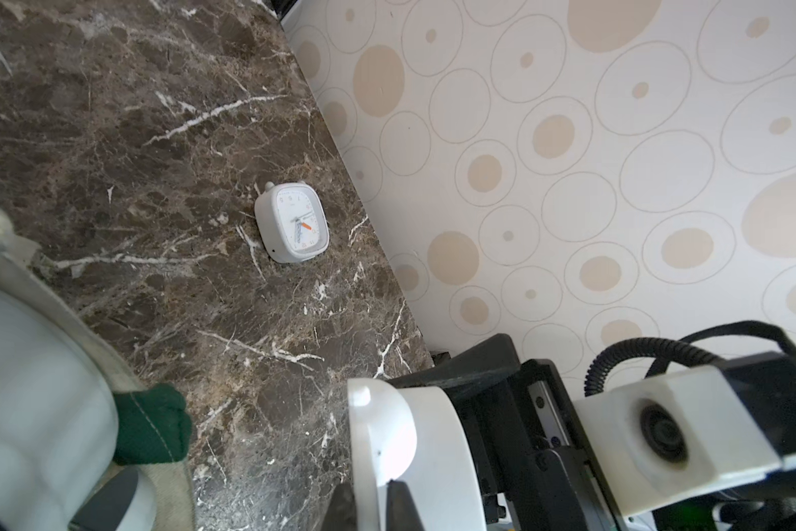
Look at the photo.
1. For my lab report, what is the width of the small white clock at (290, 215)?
Approx. 9.2cm
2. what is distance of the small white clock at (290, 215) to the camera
Approx. 42.6cm
